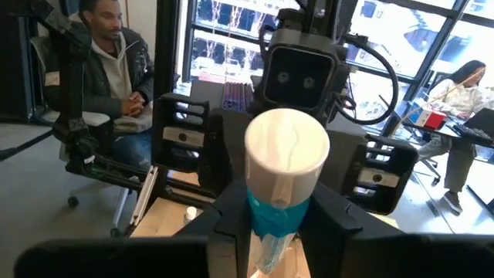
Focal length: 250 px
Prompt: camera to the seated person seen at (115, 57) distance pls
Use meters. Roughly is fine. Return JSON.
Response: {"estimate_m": 1.35}

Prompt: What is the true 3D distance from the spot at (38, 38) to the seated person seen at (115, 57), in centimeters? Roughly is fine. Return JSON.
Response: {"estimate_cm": 34}

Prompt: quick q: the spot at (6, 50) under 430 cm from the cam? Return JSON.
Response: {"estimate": true}

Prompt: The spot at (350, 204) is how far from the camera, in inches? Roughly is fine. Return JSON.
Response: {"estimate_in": 3}

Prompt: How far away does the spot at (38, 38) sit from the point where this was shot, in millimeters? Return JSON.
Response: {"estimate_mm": 1217}

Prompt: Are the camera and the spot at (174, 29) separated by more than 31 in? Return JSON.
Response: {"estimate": false}

